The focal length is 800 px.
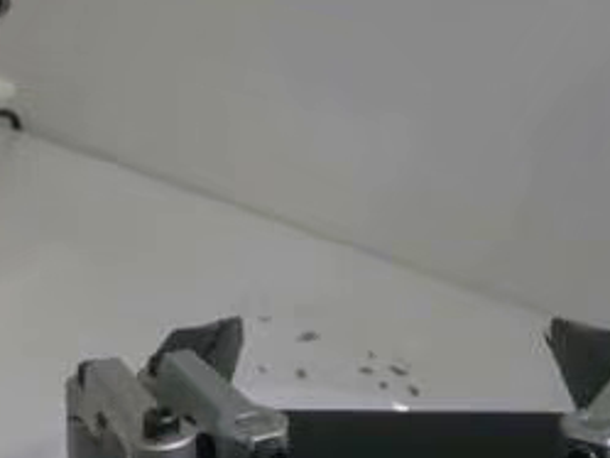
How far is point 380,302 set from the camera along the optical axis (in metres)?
0.543

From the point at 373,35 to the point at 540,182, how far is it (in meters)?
0.161

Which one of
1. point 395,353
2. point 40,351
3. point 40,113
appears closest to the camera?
point 40,351

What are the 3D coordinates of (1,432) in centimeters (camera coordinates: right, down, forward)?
(-12.5, 8.3, 35.1)

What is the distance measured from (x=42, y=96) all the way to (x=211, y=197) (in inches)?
6.72

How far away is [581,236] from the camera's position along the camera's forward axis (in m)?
0.570

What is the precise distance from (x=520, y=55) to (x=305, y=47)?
0.160 m

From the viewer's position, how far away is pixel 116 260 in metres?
0.514

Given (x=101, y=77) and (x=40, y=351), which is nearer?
(x=40, y=351)

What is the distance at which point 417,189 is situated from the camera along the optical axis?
598 millimetres

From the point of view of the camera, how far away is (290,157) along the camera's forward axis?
0.624 metres

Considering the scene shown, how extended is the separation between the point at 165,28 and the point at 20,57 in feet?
0.452

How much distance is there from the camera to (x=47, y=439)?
353mm

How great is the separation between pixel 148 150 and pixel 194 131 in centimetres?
4.6

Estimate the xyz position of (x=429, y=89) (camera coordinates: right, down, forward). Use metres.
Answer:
(0.091, -0.102, 0.573)

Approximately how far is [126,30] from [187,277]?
0.235 m

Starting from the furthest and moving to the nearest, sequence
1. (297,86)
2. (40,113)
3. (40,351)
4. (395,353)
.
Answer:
(40,113), (297,86), (395,353), (40,351)

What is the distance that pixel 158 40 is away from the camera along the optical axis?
0.631m

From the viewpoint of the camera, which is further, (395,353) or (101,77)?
(101,77)

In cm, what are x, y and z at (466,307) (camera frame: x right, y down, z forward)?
(11.5, 5.4, 57.1)

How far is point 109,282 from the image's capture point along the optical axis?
48.5 cm

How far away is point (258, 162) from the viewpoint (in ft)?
2.078
